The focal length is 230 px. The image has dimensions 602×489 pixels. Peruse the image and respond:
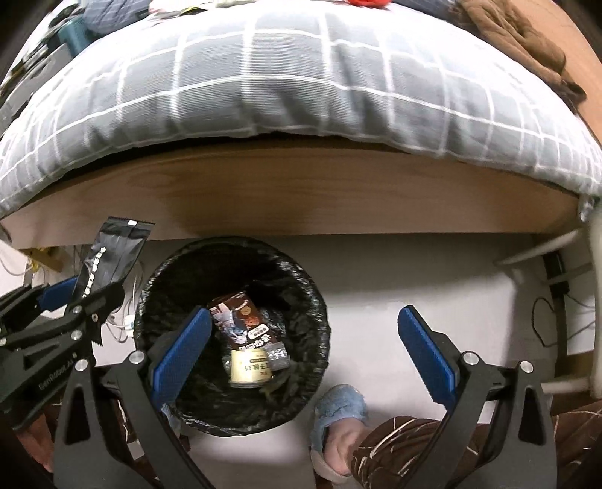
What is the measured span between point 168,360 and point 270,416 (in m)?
0.242

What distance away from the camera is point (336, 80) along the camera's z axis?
0.380 feet

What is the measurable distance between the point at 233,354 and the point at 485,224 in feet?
1.672

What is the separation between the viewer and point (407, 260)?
59.2 cm

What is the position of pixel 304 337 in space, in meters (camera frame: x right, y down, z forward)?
(-0.003, 0.134, 0.320)

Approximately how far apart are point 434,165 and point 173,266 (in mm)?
364

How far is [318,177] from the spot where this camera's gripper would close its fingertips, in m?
0.132

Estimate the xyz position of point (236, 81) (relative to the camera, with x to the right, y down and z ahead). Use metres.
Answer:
(-0.041, -0.096, 0.107)

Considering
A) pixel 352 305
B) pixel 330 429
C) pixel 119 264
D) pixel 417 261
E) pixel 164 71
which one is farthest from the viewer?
pixel 417 261

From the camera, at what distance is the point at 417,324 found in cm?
8.9

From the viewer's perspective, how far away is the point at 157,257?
0.559m

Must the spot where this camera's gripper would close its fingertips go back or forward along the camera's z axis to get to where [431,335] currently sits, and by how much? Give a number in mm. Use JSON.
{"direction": "back", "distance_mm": 50}

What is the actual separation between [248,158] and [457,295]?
0.650 metres

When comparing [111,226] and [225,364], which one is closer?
[111,226]

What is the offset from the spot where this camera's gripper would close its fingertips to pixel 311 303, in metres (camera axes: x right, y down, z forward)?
(0.005, 0.038, 0.160)

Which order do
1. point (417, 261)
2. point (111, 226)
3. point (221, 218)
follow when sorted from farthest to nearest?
1. point (417, 261)
2. point (221, 218)
3. point (111, 226)

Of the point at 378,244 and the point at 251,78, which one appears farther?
the point at 378,244

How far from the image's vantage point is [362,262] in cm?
58.7

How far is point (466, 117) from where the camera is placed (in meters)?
0.126

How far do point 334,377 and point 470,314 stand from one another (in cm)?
43.2

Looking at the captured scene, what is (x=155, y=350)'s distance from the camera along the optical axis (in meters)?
0.068

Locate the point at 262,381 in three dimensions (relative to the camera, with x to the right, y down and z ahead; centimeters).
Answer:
(-7.6, 23.7, 34.8)

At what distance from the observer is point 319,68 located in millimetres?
110

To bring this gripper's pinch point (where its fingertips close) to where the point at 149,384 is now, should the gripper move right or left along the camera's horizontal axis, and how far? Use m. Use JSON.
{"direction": "left", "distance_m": 0.053}

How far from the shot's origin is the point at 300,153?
7.13 inches

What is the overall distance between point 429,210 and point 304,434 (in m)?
0.544

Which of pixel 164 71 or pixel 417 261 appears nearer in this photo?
pixel 164 71
